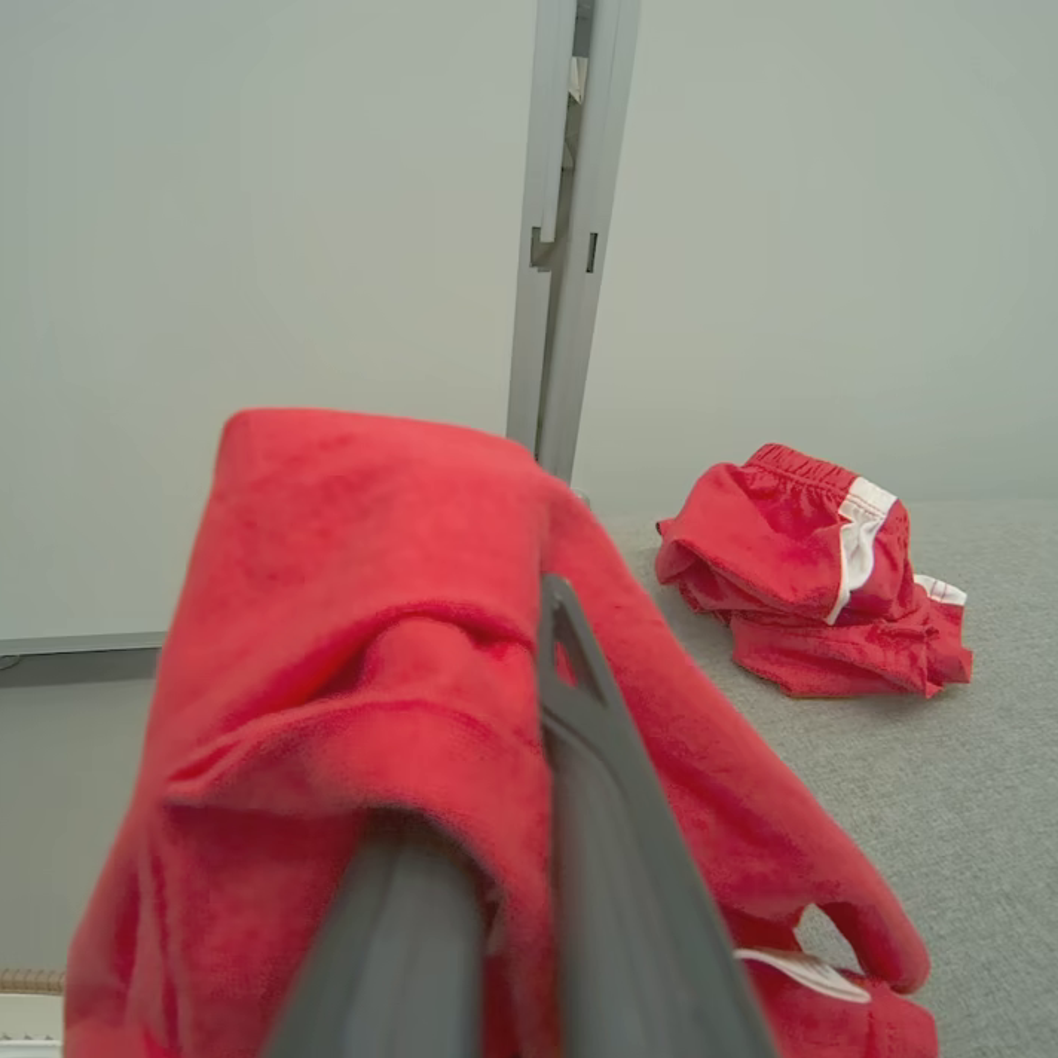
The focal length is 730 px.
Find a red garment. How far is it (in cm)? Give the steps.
Location: (782, 559)
Edge pixels: (712, 468), (921, 693)
Size in the image = sqrt((921 - 712)^2 + (693 - 468)^2) = 307 px
Physical size: about 14.2 cm
Depth = focal length * physical size / size in the image = 730 * 14.2 / 307 = 33.8 cm
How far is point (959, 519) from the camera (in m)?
0.513
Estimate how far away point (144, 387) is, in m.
0.660
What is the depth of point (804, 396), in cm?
79.3
